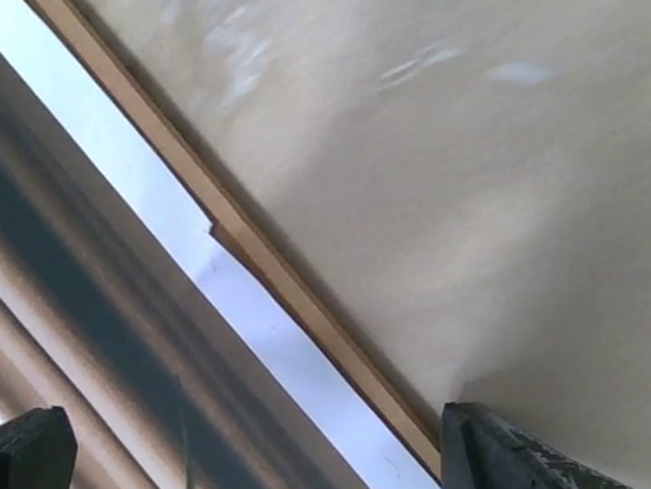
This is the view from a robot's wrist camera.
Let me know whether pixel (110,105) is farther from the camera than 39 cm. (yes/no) No.
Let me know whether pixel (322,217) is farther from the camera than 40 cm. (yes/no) No.
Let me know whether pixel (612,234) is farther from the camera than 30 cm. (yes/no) No.
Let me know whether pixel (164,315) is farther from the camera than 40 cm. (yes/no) No.
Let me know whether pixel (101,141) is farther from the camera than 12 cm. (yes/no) Yes.
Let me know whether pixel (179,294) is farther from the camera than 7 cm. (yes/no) Yes.
